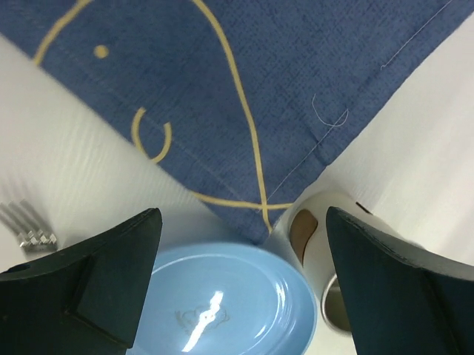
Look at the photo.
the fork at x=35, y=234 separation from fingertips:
0.166 metres
